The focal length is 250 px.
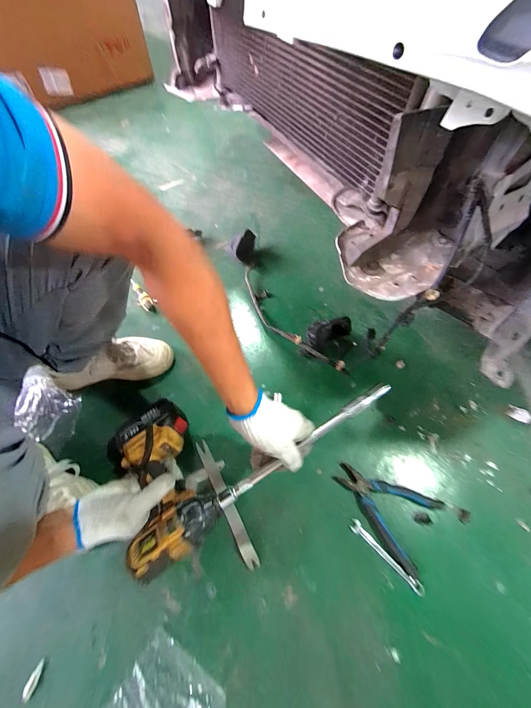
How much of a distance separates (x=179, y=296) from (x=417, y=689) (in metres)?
0.641

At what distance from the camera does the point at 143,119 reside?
1.218 metres

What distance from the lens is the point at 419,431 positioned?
54.3cm

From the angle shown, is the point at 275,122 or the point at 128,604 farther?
the point at 275,122

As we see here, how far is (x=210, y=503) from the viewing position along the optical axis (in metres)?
0.351

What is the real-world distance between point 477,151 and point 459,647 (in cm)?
72.8

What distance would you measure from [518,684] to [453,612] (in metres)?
0.095

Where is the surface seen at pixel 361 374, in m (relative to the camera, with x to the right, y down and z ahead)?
(0.229, 0.050, 0.605)

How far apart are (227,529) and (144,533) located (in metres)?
0.171

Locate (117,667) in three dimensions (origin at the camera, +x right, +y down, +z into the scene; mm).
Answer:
(-215, 455, 366)

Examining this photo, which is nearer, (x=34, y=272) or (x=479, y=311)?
(x=34, y=272)

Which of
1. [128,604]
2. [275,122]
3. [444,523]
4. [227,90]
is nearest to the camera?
[128,604]

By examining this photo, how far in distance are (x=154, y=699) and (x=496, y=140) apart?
2.851 feet

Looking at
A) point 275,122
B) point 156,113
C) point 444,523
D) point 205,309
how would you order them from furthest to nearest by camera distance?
point 156,113
point 275,122
point 444,523
point 205,309

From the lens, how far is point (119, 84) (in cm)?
138.3

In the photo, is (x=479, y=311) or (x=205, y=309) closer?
(x=205, y=309)

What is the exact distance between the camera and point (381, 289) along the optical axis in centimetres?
39.7

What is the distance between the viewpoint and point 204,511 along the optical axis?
0.342 meters

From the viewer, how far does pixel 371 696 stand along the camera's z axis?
364 millimetres

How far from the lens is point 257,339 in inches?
26.03

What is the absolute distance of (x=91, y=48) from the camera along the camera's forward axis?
1.267m

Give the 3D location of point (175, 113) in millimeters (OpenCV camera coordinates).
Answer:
(-452, -1200, 1262)

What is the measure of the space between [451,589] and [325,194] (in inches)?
35.11
